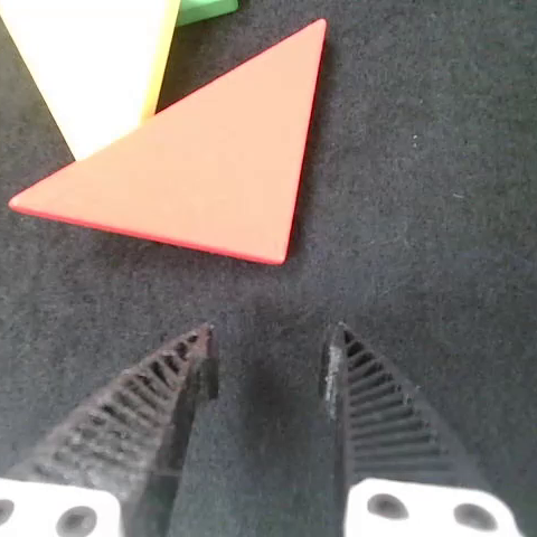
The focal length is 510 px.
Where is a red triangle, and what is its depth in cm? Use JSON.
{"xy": [205, 176], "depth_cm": 13.0}
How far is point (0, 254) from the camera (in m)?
0.147
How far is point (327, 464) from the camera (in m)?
0.137
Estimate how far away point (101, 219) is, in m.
0.119
